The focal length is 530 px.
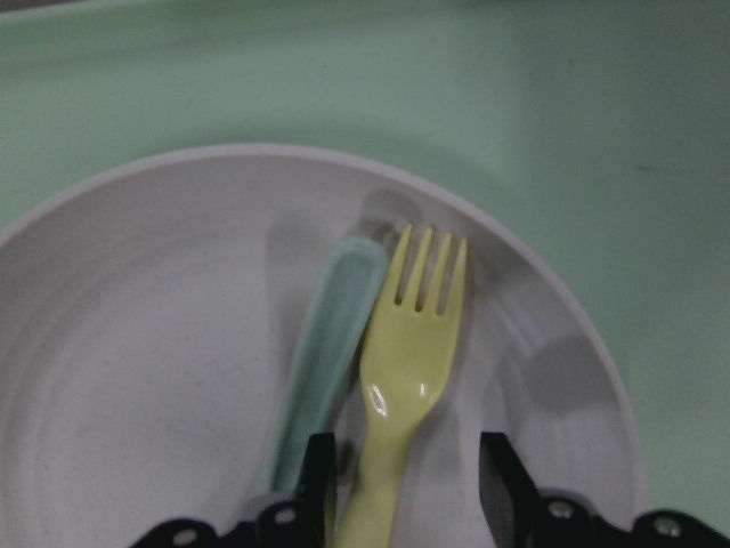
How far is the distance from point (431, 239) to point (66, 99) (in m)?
0.108

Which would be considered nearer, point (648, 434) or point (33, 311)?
point (33, 311)

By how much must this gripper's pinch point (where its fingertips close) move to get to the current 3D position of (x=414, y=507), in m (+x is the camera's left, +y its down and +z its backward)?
(-0.002, 0.012, 0.000)

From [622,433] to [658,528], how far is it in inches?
2.27

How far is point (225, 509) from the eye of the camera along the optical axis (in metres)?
0.156

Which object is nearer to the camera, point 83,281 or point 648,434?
point 83,281

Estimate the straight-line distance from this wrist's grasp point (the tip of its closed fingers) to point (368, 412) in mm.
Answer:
24

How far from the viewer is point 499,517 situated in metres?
0.136

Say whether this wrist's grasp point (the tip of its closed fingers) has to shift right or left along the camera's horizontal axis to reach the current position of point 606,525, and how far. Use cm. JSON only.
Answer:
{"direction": "right", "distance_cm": 3.9}

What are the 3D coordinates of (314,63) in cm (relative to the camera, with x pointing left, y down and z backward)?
(1.6, -5.8, -14.8)

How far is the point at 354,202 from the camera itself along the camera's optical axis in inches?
5.70

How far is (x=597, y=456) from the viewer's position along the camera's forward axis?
158mm

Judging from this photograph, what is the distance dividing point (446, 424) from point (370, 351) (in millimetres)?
33

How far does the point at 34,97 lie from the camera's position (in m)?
0.145

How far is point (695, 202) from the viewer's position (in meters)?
0.157

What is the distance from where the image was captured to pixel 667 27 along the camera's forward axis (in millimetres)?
152

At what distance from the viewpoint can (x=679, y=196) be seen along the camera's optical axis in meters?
0.157

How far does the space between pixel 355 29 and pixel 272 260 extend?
0.069 metres

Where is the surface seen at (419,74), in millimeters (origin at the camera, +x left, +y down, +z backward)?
(-13, -55, -150)

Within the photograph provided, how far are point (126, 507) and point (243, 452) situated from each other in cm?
3.8

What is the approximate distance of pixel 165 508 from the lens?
0.508ft

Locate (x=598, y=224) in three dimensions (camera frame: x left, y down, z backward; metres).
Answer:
(-0.067, -0.014, -0.156)

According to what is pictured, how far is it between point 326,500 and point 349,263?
0.063 metres
